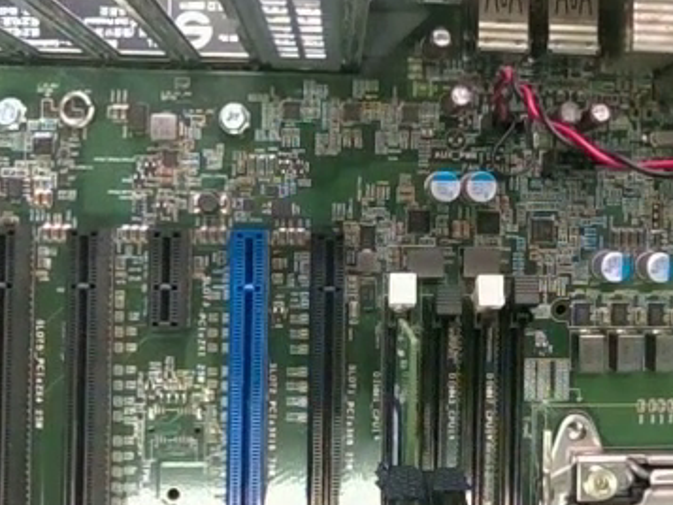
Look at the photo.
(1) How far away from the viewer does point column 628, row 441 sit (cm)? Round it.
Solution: Estimated at 20cm.
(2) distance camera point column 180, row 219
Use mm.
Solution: 199mm from the camera.
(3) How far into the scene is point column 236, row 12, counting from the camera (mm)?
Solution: It's 146mm away.
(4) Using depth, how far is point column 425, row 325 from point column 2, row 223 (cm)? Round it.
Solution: I get 11cm.
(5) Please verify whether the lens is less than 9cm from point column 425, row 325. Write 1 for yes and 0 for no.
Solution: 0
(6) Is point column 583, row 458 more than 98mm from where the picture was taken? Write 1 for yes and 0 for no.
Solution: 1
